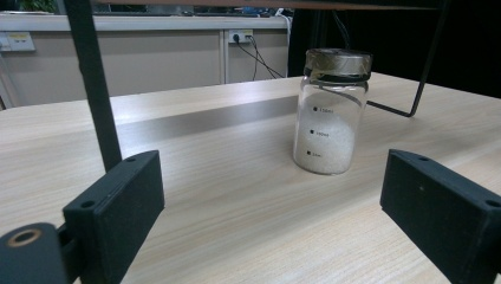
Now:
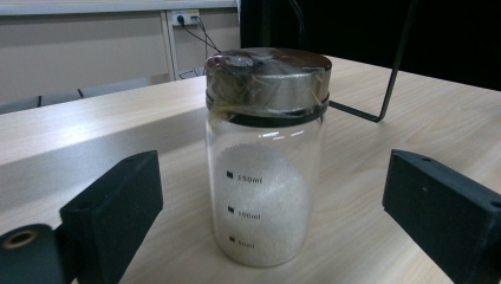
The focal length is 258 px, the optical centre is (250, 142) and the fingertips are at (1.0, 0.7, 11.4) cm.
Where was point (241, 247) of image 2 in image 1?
[313, 158]
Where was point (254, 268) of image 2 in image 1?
[318, 174]
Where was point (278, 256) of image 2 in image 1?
[334, 167]
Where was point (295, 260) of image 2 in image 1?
[344, 174]
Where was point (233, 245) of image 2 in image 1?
[308, 157]
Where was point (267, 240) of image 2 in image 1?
[330, 153]
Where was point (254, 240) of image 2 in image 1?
[322, 152]
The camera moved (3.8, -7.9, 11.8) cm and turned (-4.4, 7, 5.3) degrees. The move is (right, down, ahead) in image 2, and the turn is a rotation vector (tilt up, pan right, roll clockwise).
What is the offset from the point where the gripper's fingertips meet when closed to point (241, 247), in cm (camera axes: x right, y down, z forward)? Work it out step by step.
In image 1: (313, 158)
Lens distortion: small
With the camera's turn undone = (313, 158) rotated by (4.4, -7, -5.3) degrees = (281, 134)
Parallax in y = 134 - 247 = -113 px
Pixels from centre = 134 - 142 = -8 px
Depth = (focal length × move down - pixels from centre × move ahead) / parallax = (258 × (-7.9) - (-8) × 11.8) / (-113) = (-2038.2 - (-94.4)) / (-113) = -1943.8 / (-113) = 17.2 cm
Right of the camera = (x - centre x) × depth / focal length = (241 - 250) × 17.2 / 258 = -0.6 cm
Down from the camera = (y - centre y) × depth / focal length = (247 - 142) × 17.2 / 258 = 7.0 cm
Offset = (right, down, depth) - fingertips = (-0.6, 7.0, 17.2) - (1.0, 0.7, 11.4) = (-1.6, 6.3, 5.8) cm
Between the fingers? no
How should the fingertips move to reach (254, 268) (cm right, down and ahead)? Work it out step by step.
In image 1: (318, 174)
Lens distortion: small
With the camera's turn undone = (318, 174) rotated by (4.4, -7, -5.3) degrees = (287, 149)
Parallax in y = 149 - 268 = -119 px
Pixels from centre = 149 - 142 = 7 px
Depth = (focal length × move down - pixels from centre × move ahead) / parallax = (258 × (-7.9) - 7 × 11.8) / (-119) = (-2038.2 - 82.6) / (-119) = -2120.8 / (-119) = 17.8 cm
Right of the camera = (x - centre x) × depth / focal length = (254 - 250) × 17.8 / 258 = 0.3 cm
Down from the camera = (y - centre y) × depth / focal length = (268 - 142) × 17.8 / 258 = 8.7 cm
Offset = (right, down, depth) - fingertips = (0.3, 8.7, 17.8) - (1.0, 0.7, 11.4) = (-0.7, 8.0, 6.4) cm
Between the fingers? no
